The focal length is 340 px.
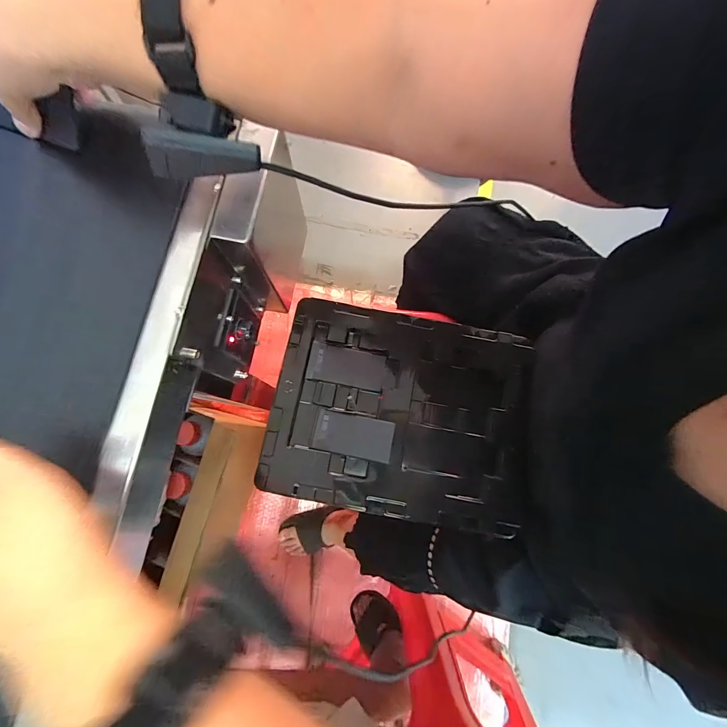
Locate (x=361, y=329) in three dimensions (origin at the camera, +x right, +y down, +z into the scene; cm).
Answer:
(-0.3, -4.0, 40.1)

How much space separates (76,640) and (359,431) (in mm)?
260

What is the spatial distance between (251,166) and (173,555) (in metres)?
0.549

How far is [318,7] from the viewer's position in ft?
0.588

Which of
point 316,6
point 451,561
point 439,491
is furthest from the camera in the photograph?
point 451,561

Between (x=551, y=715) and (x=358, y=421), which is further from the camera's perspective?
(x=551, y=715)

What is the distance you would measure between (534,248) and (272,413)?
41.6 centimetres

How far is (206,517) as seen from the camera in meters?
0.582

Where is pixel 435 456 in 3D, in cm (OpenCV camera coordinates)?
(7.8, 10.1, 37.3)

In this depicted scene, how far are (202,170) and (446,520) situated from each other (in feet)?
1.198

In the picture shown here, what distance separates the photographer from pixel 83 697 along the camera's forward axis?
0.135 metres

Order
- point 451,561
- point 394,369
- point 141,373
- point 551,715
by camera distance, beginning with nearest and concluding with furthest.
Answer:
point 141,373 → point 394,369 → point 451,561 → point 551,715

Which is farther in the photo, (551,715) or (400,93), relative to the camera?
(551,715)

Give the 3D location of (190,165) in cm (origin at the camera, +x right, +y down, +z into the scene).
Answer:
(-11.3, -13.0, 22.4)

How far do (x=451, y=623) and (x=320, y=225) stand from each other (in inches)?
45.00

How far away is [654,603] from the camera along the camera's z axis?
0.842ft

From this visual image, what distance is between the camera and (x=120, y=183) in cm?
32.8

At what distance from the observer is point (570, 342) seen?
35.7 centimetres

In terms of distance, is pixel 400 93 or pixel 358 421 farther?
pixel 358 421

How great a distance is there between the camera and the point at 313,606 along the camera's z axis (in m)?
0.869

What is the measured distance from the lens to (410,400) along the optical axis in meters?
0.389

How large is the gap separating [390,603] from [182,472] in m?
0.529

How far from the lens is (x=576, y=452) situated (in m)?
0.340
